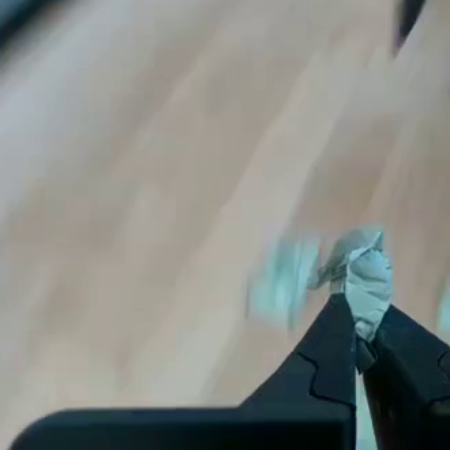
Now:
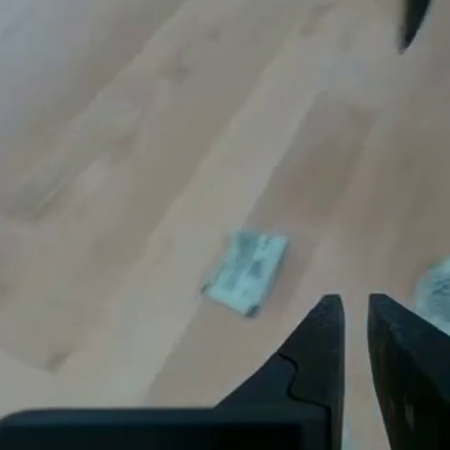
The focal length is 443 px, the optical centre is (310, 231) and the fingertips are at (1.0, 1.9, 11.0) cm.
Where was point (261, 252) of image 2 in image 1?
[296, 264]
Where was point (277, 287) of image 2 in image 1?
[312, 294]
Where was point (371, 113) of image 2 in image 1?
[395, 124]
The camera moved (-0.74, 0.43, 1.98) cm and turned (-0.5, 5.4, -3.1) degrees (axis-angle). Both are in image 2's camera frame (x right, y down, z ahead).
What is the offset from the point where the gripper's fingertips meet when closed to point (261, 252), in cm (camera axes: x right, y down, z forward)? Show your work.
In image 1: (296, 264)
Lens distortion: small
Without the rotation = (296, 264) rotated by (0.5, -5.4, 3.1) degrees = (252, 258)
Shift in x = 252 - 261 = -9 px, too small to triangulate
Depth ~ 26.2 cm
Right of the camera = (x - centre x) * depth / focal length = (261 - 310) * 26.2 / 443 = -2.9 cm
Down from the camera = (y - centre y) * depth / focal length = (252 - 231) * 26.2 / 443 = 1.2 cm
From the fingertips = (right, down, depth) - fingertips = (-2.9, 1.2, 26.2) - (1.0, 1.9, 11.0) = (-3.9, -0.7, 15.2) cm
Between the fingers? no
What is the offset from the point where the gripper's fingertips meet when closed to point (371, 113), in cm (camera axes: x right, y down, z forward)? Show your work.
In image 1: (395, 124)
Lens distortion: small
Without the rotation = (395, 124) rotated by (0.5, -5.4, 3.1) degrees = (358, 125)
Shift in x = 358 - 371 = -13 px
Pixels from centre = 358 - 310 = 48 px
Depth = (focal length * move right - pixels from centre * move ahead) / shift = (443 * (-0.74) - 48 * 1.98) / (-13) = (-327.82 - 95.04) / (-13) = -422.86 / (-13) = 32.5 cm
Right of the camera = (x - centre x) * depth / focal length = (371 - 310) * 32.5 / 443 = 4.5 cm
Down from the camera = (y - centre y) * depth / focal length = (113 - 231) * 32.5 / 443 = -8.7 cm
From the fingertips = (right, down, depth) - fingertips = (4.5, -8.7, 32.5) - (1.0, 1.9, 11.0) = (3.5, -10.6, 21.5) cm
Between the fingers? no
